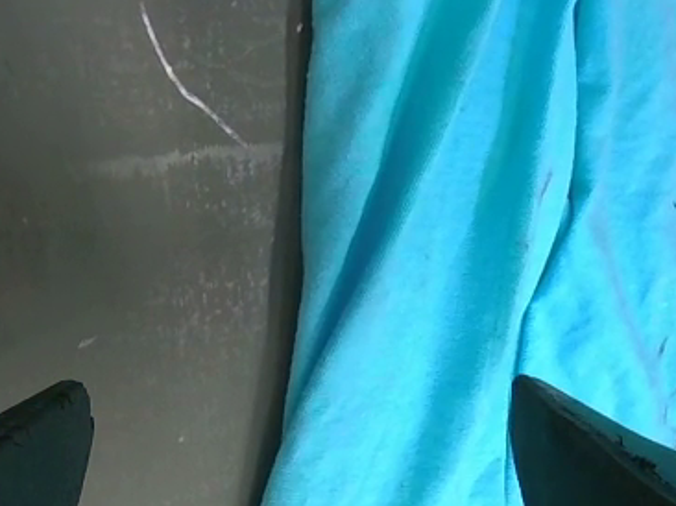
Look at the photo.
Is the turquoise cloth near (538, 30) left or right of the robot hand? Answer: right
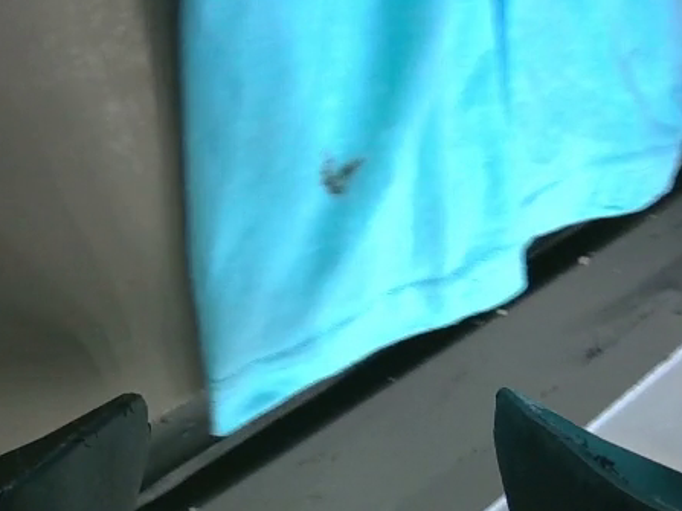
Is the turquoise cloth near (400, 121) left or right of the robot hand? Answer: right
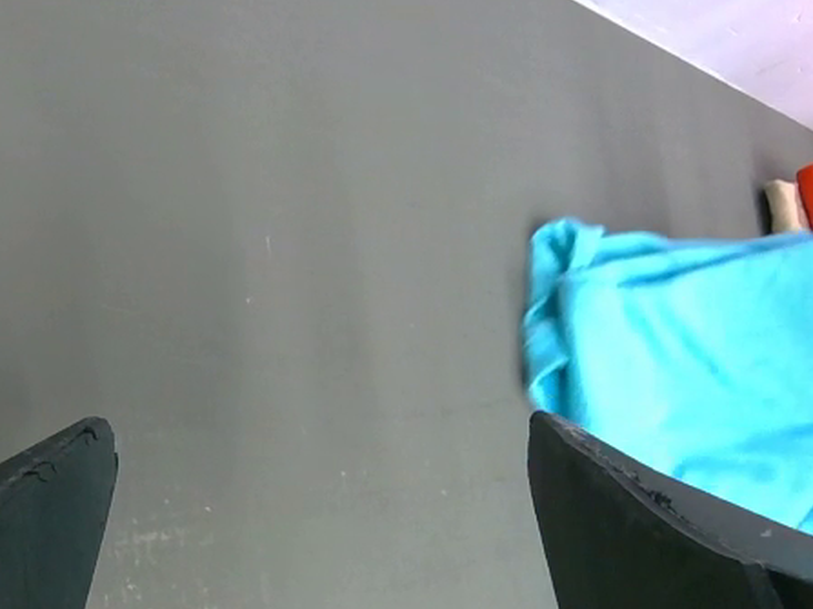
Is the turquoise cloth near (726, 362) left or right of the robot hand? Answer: right
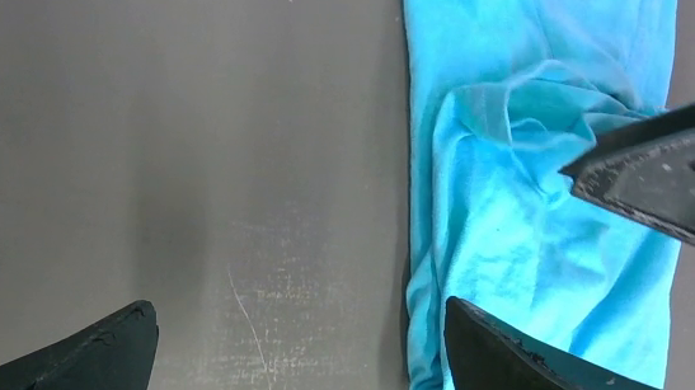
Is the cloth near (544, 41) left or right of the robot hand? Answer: right
